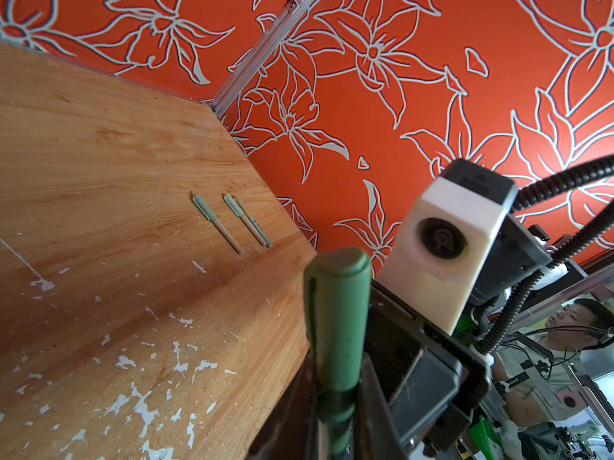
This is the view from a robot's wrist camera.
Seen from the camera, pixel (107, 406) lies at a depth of 0.271 metres.
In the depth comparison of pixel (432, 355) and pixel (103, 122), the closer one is pixel (432, 355).
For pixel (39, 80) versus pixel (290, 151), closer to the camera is pixel (39, 80).
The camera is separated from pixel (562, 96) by 0.554 metres.
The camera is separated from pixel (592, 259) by 0.602 metres.
